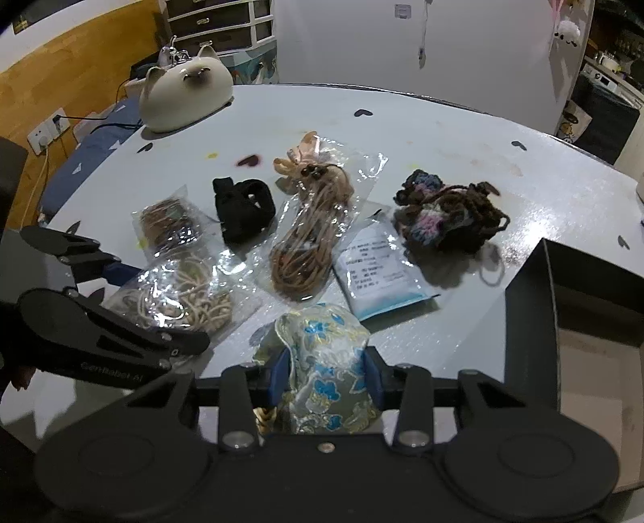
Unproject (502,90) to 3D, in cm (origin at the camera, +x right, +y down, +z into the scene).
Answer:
(64.4, -70.2, 80.6)

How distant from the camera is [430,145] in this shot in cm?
36.2

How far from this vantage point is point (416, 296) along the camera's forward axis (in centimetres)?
22.7

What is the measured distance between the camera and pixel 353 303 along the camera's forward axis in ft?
0.733

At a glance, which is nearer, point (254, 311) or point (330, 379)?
point (330, 379)

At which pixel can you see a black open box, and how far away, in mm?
(564,305), 211 mm

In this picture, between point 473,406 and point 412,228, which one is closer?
point 473,406

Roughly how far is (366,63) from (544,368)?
1157 mm

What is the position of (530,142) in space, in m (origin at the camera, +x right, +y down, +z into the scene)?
(0.349, -0.238, 0.391)

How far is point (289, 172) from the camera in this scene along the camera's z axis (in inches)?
11.40

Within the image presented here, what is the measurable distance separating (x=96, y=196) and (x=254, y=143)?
256 millimetres

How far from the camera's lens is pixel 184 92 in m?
0.373

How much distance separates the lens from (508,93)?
0.807m

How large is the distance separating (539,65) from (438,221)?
1075mm

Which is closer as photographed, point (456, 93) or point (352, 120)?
point (352, 120)

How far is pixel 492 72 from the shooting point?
76.7 cm

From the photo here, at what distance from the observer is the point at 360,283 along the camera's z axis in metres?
0.232

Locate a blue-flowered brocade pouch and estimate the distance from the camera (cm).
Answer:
(326, 357), 12.0 cm

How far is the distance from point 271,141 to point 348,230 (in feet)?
0.673
